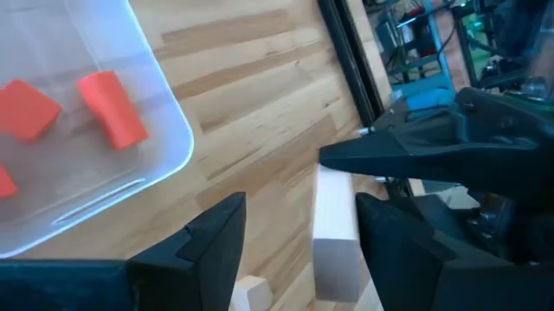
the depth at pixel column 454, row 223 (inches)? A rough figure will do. ~6 inches
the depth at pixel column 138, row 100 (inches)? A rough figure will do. ~11 inches
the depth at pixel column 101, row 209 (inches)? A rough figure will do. ~9 inches
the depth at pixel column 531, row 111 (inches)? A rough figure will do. ~5 inches
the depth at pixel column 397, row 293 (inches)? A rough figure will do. ~3 inches
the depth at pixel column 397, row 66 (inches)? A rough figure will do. ~94 inches
